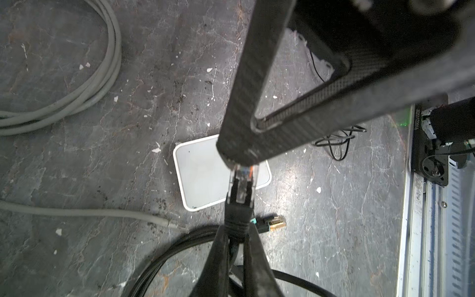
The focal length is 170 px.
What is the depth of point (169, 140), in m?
0.204
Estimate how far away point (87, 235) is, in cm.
16.5
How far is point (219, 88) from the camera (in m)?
0.237
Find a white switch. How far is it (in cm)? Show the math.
Position in the image: (195, 167)
Endpoints: (192, 140), (211, 204)
Span in the image = √((211 - 192)² + (204 - 140)²) = 67 px
Real span ≈ 6.9 cm
Distance from the camera = focal length · real span / span in the image = 170 · 6.9 / 67 = 17.5 cm
